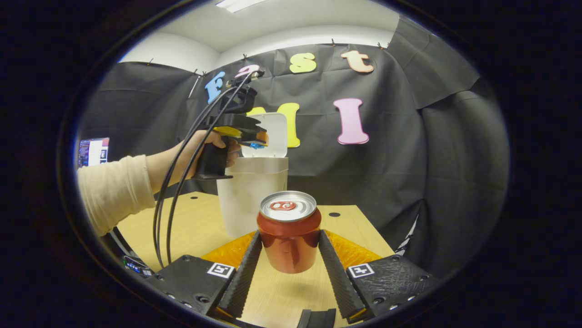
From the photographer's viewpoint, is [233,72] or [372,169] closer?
[372,169]

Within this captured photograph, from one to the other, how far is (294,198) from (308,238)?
4.7cm

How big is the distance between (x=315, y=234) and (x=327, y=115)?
2.514 ft

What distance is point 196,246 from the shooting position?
311mm

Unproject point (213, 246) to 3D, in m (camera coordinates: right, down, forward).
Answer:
(-0.246, 0.273, 0.339)

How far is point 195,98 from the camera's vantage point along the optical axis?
982 millimetres

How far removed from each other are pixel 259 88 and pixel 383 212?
3.988 ft

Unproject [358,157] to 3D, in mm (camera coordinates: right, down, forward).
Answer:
(343, -70, 704)

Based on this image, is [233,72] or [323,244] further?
[233,72]

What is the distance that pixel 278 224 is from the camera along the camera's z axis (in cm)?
10.5

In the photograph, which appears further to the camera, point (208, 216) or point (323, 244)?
point (208, 216)

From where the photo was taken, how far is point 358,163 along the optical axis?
0.710 meters

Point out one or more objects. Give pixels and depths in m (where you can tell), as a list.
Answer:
- bench [204,228]: 0.449 m
- pop can [288,232]: 0.103 m
- cream sleeve [113,191]

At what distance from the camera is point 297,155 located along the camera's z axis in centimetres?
80.2

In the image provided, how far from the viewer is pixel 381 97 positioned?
2.059 ft

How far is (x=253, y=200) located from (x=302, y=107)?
2.195 feet

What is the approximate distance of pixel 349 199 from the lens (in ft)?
2.477

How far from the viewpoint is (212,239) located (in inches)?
14.81
